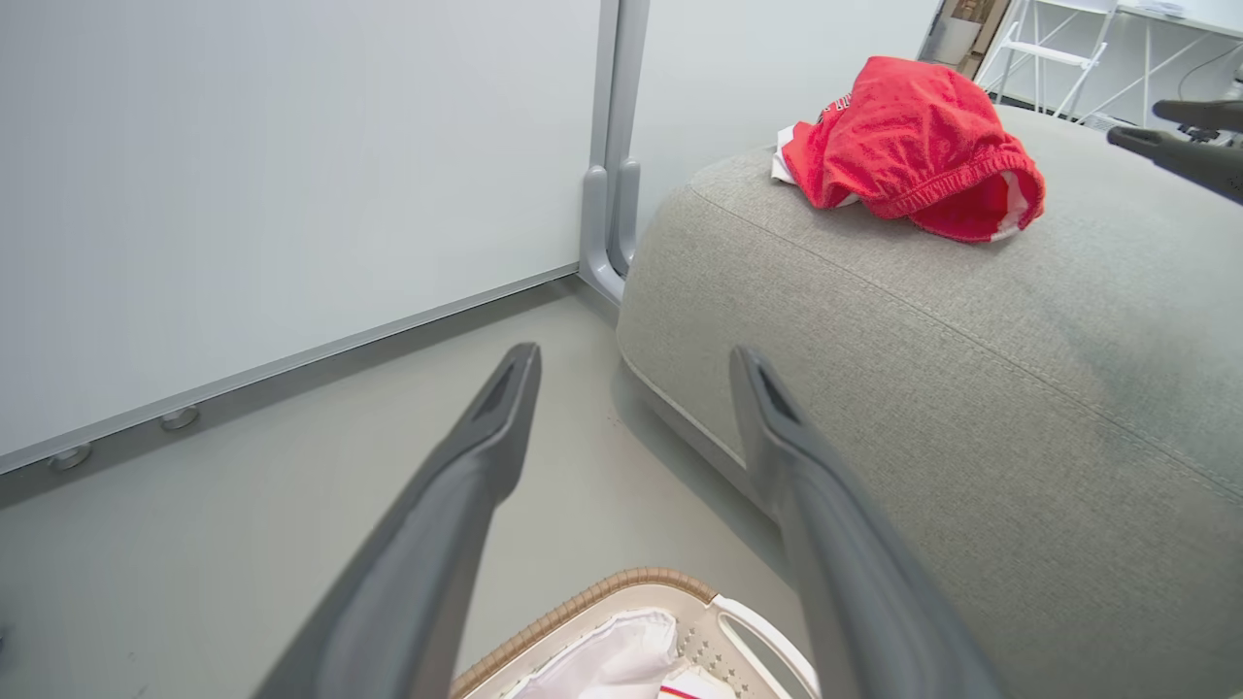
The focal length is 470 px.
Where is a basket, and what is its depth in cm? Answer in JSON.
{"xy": [641, 588], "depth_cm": 34.4}
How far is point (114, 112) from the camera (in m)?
0.34
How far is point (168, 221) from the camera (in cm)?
40.5
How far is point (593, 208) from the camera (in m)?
0.73
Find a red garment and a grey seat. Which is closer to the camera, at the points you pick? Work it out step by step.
Red garment: at (908, 147), depth ~ 33.6 cm
Grey seat: at (1012, 370), depth ~ 29.8 cm
Comparison: 29.8 < 33.6
Closer: grey seat
